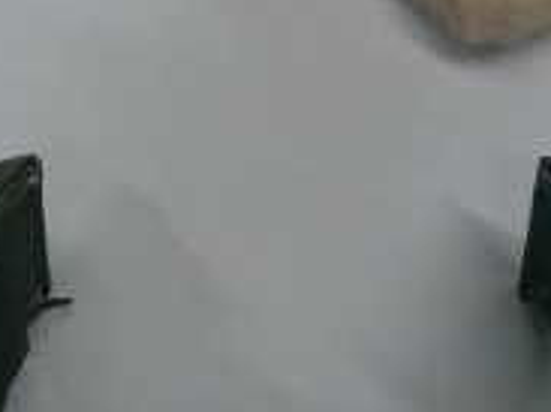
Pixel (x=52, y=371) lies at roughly 10.0 centimetres from the camera.
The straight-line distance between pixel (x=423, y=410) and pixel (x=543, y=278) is 2.8 centimetres.
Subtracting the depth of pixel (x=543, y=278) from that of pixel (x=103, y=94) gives 3.0 centimetres.
